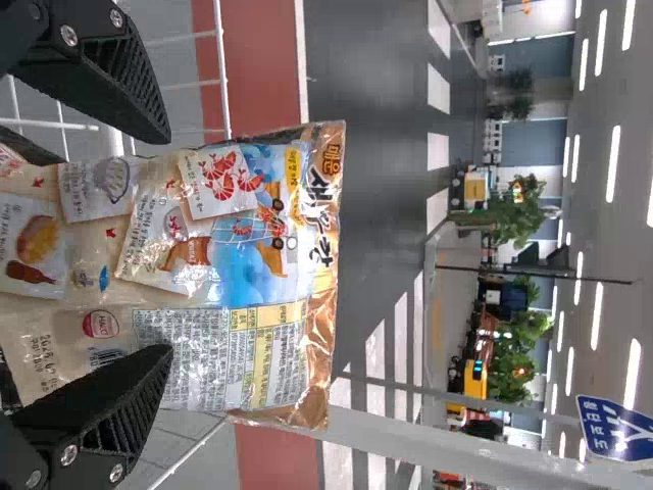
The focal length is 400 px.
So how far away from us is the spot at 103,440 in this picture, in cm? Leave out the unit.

11.5

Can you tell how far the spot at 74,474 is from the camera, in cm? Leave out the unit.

9.9

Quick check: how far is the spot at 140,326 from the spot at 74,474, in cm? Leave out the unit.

7.1

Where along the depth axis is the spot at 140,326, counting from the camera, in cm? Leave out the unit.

16.5

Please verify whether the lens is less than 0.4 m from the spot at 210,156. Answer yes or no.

Yes

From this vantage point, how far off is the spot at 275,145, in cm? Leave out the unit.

19.7

